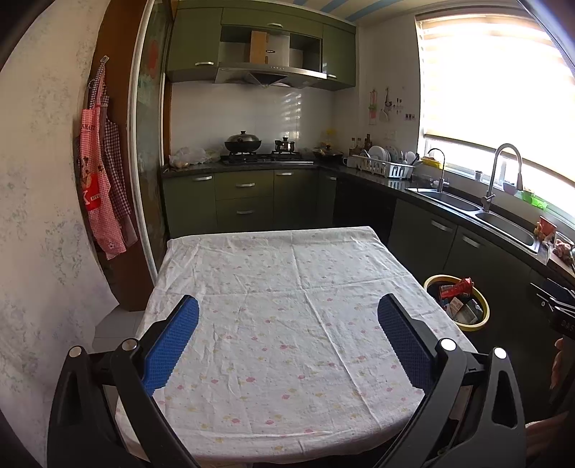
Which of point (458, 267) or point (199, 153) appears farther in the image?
point (199, 153)

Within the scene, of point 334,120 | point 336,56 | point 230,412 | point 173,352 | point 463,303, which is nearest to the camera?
point 173,352

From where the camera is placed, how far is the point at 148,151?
1.14 metres

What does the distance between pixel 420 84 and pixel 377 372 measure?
74.19 inches

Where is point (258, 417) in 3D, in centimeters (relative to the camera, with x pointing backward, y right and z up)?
(-20.4, -3.3, -21.9)

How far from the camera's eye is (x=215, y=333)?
327mm

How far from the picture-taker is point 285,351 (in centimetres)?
30.3

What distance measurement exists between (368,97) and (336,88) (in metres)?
0.38

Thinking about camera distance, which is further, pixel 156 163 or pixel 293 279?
pixel 156 163

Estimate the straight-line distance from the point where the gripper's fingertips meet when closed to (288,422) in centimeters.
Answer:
20.0

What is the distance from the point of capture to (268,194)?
174.5 cm

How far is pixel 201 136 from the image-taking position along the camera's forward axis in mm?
1802

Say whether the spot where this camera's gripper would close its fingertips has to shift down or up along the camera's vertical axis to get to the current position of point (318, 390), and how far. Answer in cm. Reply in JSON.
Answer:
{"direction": "down", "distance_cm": 16.9}

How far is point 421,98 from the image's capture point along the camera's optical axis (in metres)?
1.22

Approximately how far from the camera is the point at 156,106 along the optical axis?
3.957 feet

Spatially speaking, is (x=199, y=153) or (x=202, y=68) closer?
(x=202, y=68)

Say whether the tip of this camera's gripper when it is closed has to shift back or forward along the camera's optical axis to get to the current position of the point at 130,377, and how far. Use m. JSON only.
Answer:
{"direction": "back", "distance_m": 0.083}

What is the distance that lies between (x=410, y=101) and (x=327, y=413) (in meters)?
1.95

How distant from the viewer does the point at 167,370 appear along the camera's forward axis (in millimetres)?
71

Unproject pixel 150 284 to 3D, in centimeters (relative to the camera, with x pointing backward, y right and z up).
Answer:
(-111.6, -79.8, -27.9)

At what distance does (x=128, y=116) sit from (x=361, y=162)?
1.62 metres

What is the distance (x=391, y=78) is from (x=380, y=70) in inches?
7.12

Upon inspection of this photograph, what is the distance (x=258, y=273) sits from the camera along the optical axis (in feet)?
1.61

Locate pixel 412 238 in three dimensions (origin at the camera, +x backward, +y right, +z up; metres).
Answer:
(-1.004, 0.655, -0.004)

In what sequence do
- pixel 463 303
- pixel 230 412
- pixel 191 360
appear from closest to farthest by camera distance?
pixel 230 412 < pixel 191 360 < pixel 463 303

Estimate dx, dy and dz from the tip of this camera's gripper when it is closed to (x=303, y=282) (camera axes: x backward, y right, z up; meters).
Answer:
(-0.334, 0.038, -0.061)

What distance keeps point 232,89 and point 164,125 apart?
72.4 centimetres
